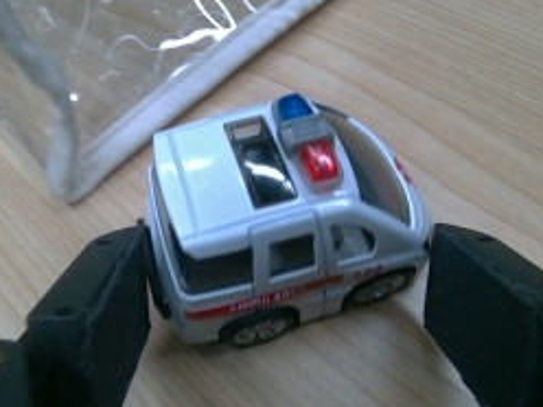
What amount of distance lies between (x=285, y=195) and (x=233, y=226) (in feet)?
0.035

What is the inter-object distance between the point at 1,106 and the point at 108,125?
0.039m

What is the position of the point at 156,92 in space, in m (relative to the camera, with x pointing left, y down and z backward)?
(0.035, -0.033, -0.144)

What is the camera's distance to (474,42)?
16.5 centimetres

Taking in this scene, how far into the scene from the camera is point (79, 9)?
0.583 feet

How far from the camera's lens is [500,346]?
7.2 centimetres

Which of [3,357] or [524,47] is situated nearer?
[3,357]

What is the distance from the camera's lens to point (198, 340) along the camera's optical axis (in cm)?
9.4

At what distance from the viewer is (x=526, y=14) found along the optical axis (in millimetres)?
173

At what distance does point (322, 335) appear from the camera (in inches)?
4.35

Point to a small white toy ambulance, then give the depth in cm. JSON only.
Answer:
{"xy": [276, 213], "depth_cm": 7.9}

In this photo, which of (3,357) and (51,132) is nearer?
(3,357)

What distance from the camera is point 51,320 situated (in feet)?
0.195

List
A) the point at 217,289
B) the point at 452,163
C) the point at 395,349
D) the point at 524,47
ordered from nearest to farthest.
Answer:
the point at 217,289 < the point at 395,349 < the point at 452,163 < the point at 524,47

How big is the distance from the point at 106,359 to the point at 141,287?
20 mm

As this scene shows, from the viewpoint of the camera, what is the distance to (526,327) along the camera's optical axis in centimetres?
6.6

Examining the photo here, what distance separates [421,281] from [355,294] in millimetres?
17

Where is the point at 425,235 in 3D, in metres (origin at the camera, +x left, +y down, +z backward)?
(-0.029, 0.006, -0.090)
